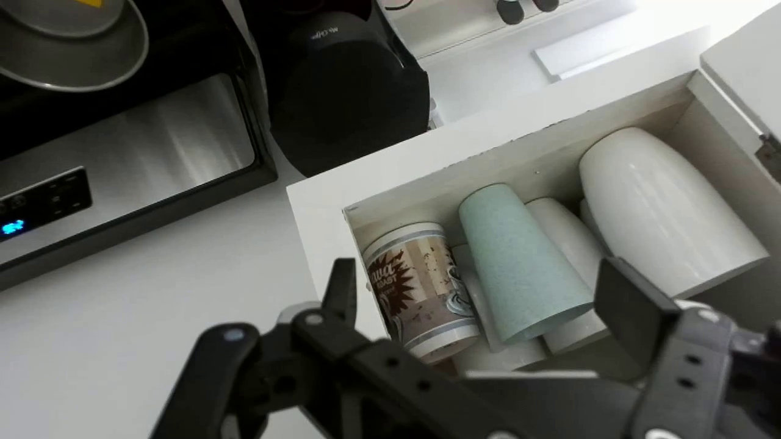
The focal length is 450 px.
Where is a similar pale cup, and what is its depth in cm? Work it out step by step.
Location: (518, 262)
Endpoints: (476, 273), (556, 246)
Apparent size = sqrt((556 - 476)^2 + (273 - 246)^2) = 84 px
Actual size ≈ 7.0 cm
Distance = focal length * actual size / apparent size = 450 * 7.0 / 84 = 37.5 cm
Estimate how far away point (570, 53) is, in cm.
79.2
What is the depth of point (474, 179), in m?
0.389
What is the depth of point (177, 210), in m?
0.656
